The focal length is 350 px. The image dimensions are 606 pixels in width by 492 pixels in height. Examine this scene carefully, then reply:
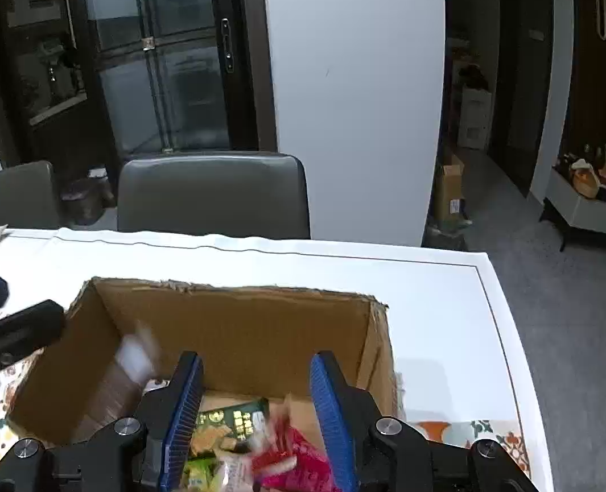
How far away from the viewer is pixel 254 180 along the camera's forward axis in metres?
0.589

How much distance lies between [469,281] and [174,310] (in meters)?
0.411

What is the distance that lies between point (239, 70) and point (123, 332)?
1.170 meters

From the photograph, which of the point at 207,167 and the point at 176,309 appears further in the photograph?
the point at 207,167

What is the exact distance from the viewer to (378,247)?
54.5cm

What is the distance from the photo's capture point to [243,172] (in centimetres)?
59.1

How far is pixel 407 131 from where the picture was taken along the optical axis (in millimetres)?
1176

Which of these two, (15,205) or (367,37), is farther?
(367,37)

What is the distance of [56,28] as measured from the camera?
1965 mm

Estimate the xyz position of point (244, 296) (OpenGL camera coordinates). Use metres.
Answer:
(-0.041, -0.036, -0.244)

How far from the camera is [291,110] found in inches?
46.61

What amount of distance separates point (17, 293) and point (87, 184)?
6.331 ft

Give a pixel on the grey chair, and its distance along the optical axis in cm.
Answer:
(214, 194), 60.2 cm

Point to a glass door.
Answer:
[160, 16]

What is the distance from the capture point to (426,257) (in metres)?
0.521

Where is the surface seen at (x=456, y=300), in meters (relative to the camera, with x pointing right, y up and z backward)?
(0.211, -0.071, -0.445)

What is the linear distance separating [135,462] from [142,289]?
0.676ft

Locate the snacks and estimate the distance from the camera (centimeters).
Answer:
[258, 448], 26.5 centimeters

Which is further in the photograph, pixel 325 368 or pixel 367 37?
pixel 367 37

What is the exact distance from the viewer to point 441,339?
0.392m

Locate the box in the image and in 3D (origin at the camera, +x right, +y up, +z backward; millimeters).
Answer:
(245,322), at (-43, -58, -259)
